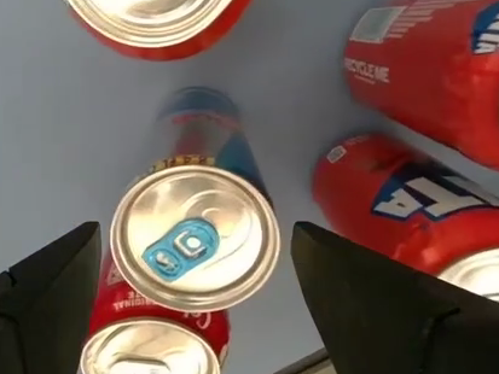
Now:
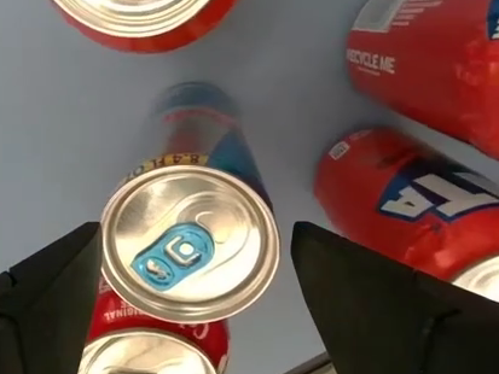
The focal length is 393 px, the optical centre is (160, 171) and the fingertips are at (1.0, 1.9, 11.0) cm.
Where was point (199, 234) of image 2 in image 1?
[206, 229]
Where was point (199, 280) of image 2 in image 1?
[204, 272]
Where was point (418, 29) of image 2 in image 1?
[410, 42]
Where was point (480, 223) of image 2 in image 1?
[465, 223]
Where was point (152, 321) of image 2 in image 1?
[159, 310]
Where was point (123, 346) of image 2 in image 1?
[131, 334]
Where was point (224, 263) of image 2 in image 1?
[227, 256]
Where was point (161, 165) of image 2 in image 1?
[171, 165]
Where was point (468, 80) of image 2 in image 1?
[454, 90]
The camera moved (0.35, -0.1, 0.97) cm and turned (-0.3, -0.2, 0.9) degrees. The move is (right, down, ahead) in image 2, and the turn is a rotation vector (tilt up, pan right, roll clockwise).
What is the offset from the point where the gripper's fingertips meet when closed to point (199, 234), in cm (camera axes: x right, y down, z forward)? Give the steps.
Same point in image 1: (206, 229)
Lens distortion: small
Without the rotation = (206, 229) rotated by (0.3, 0.2, -0.9) degrees = (208, 226)
Shift in x = 208 − 199 = 9 px, too small to triangulate
Estimated depth ≈ 10.8 cm
Right of the camera = (x − centre x) × depth / focal length = (199 − 160) × 10.8 / 393 = 1.1 cm
Down from the camera = (y − centre y) × depth / focal length = (234 − 171) × 10.8 / 393 = 1.7 cm
From the fingertips = (right, down, depth) − fingertips = (1.1, 1.7, 10.8) − (1.0, 1.9, 11.0) = (0.1, -0.2, -0.2) cm
Between the fingers? yes
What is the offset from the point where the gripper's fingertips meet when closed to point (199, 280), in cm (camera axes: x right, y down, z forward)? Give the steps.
Same point in image 1: (204, 272)
Lens distortion: small
Without the rotation = (204, 272) rotated by (0.3, 0.2, -0.9) degrees = (207, 269)
Shift in y = 269 − 280 = -11 px
Pixels from centre = 269 − 171 = 98 px
Depth = (focal length × move down − pixels from centre × move ahead) / shift = (393 × (-0.1) − 98 × 0.97) / (-11) = (-39.3 − 95.06) / (-11) = -134.36 / (-11) = 12.2 cm
Right of the camera = (x − centre x) × depth / focal length = (199 − 160) × 12.2 / 393 = 1.2 cm
Down from the camera = (y − centre y) × depth / focal length = (280 − 171) × 12.2 / 393 = 3.4 cm
From the fingertips = (right, down, depth) − fingertips = (1.2, 3.4, 12.2) − (1.0, 1.9, 11.0) = (0.2, 1.5, 1.2) cm
Between the fingers? no
